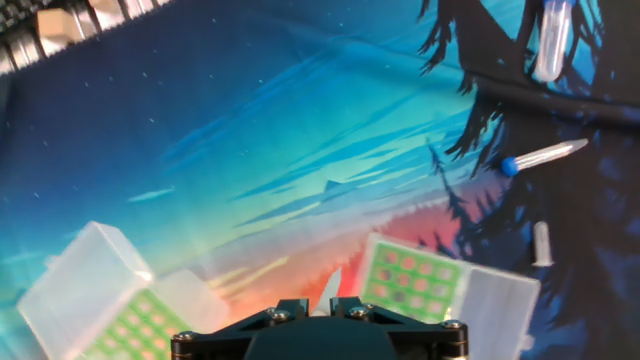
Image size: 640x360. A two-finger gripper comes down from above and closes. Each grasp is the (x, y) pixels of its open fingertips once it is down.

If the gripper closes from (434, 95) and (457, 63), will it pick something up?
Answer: No

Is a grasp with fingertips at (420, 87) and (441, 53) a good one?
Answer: Yes

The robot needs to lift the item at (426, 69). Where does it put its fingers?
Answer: [[425, 53], [429, 83]]

